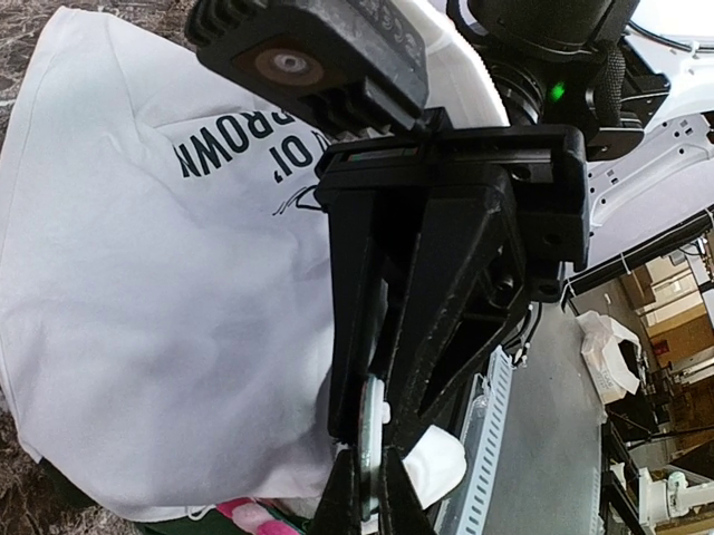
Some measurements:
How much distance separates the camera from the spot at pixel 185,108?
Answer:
about 9 inches
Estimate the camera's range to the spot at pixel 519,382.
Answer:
about 17 inches
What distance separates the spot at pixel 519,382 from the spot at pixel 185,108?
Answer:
about 18 inches
